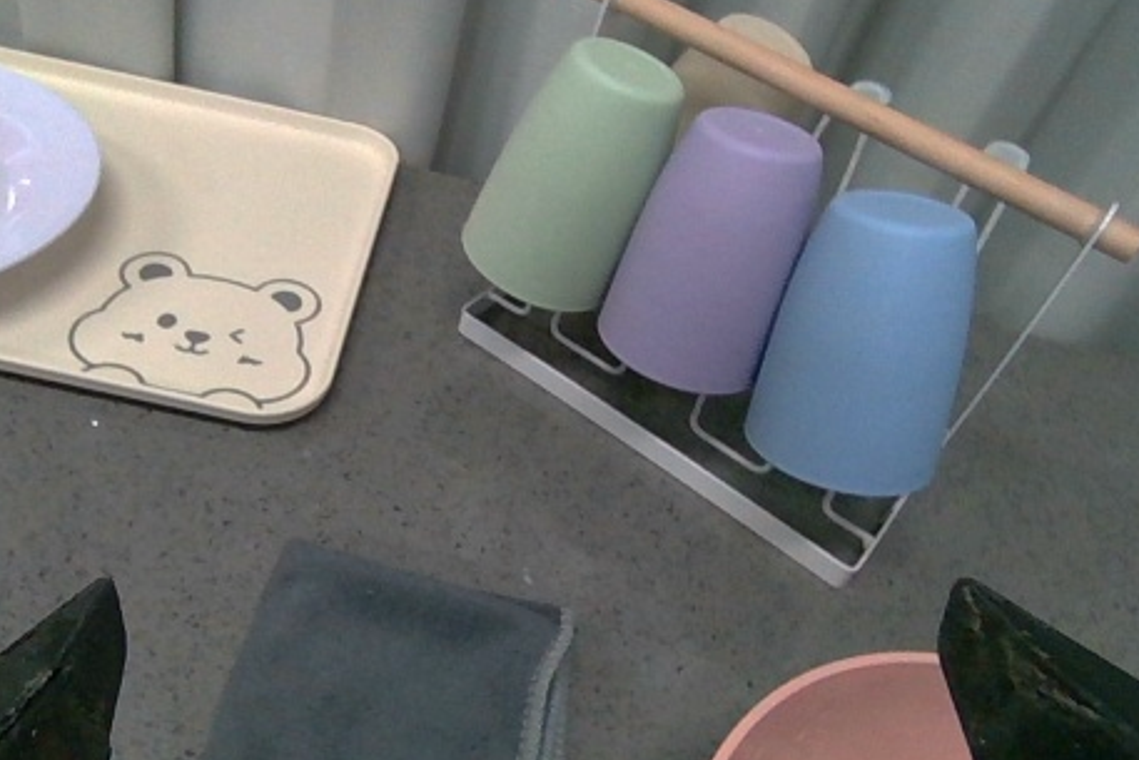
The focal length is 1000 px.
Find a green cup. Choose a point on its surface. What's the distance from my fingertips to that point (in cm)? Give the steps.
Where the fingertips would meet: at (509, 606), depth ~ 10.0 cm
Green cup: at (571, 178), depth ~ 42.4 cm
Ahead = object depth - fingertip depth = 42.4 - 10.0 = 32.4 cm
Right of the fingertips ~ 5.2 cm
Down from the fingertips ~ -11.0 cm
Total distance = sqrt(ahead**2 + right**2 + down**2) = sqrt(32.4**2 + 5.2**2 + (-11.0)**2) = 34.6 cm
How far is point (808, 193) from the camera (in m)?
0.391
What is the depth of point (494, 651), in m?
0.374
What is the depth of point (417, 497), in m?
0.444
